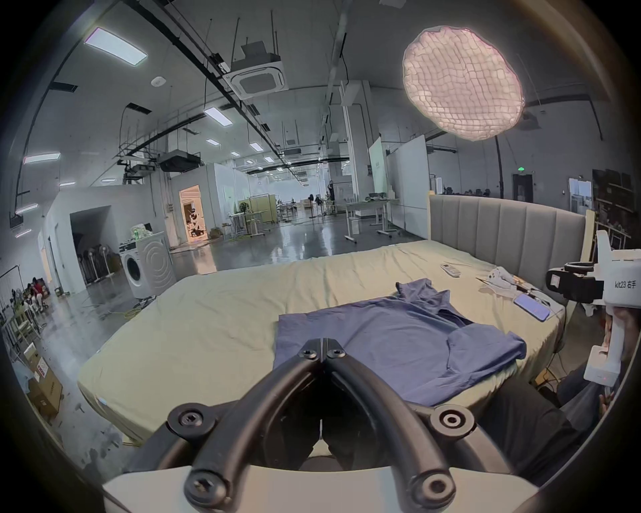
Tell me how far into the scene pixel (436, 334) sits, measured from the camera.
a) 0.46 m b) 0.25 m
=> a
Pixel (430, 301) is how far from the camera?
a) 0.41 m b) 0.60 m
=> b
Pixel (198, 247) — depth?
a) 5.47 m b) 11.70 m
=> a
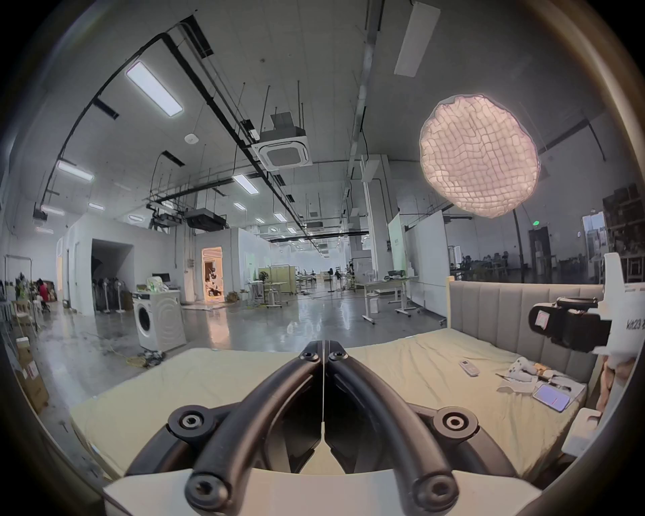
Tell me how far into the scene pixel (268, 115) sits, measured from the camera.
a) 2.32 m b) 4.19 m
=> b
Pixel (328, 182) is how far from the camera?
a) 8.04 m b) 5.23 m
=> a
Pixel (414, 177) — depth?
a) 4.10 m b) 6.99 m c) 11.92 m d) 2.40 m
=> b
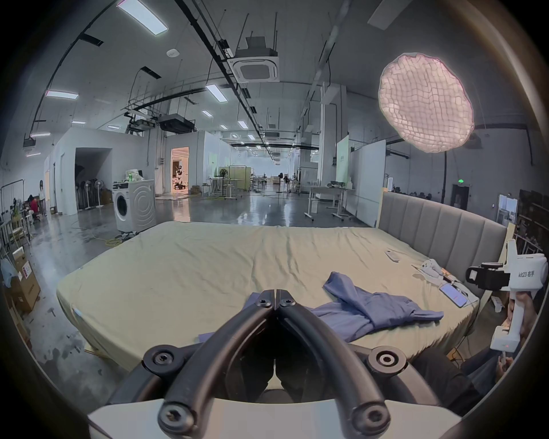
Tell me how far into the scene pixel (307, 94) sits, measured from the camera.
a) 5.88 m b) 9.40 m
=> a
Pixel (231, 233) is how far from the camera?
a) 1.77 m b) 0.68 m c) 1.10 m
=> c
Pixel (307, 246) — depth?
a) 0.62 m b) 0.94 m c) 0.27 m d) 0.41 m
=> b
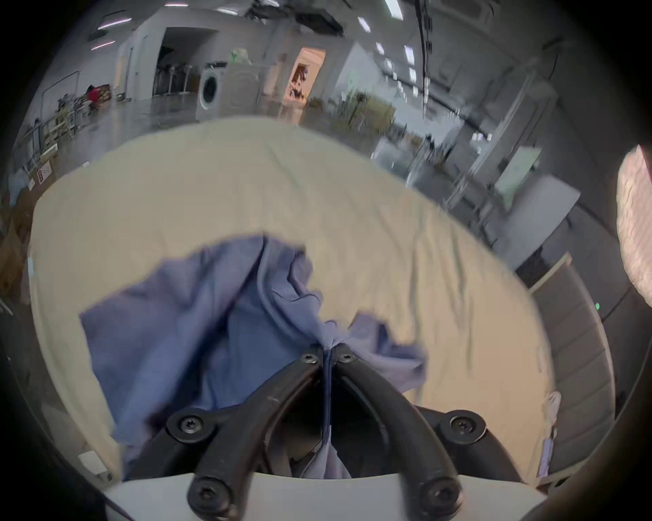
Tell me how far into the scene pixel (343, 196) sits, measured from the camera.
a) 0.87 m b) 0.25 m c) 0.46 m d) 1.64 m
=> c
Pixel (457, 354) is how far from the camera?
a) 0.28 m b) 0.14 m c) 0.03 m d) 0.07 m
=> a
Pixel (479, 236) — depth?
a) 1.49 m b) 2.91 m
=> b
